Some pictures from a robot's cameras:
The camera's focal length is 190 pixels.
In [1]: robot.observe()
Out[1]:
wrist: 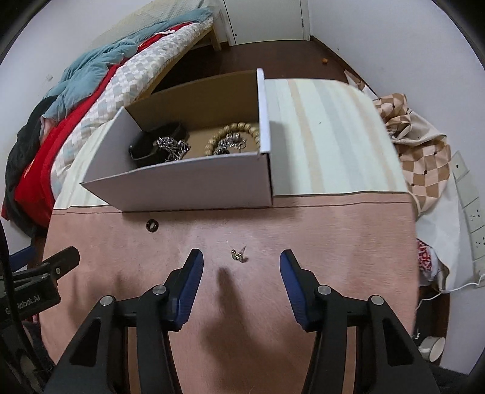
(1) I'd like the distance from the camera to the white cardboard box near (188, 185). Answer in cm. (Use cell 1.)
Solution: Around 13.4 cm.
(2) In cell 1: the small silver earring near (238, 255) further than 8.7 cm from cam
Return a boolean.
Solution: True
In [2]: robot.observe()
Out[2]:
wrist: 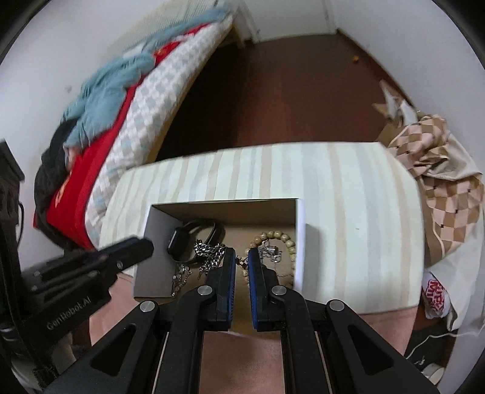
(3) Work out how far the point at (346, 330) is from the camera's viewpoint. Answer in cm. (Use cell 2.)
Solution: Approximately 4.9 cm.
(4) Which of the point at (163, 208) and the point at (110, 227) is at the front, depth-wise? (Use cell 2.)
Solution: The closer one is the point at (163, 208).
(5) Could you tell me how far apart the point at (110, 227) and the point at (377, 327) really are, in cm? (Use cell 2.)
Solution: The distance is about 49.9 cm.
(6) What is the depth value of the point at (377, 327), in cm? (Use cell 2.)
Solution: I'd say 13.0 cm.
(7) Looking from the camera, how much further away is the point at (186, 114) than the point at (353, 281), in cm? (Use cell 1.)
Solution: Depth difference is 8.1 cm.
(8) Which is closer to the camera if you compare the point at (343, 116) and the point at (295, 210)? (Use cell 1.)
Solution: Should be the point at (295, 210).
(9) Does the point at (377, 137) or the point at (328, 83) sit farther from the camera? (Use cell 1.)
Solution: The point at (328, 83) is farther.
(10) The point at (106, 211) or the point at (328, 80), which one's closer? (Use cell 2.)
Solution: The point at (106, 211) is nearer.
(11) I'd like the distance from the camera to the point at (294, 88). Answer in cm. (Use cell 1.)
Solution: Looks like 23.0 cm.
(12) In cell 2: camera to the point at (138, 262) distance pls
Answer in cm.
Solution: 12.7 cm, roughly.
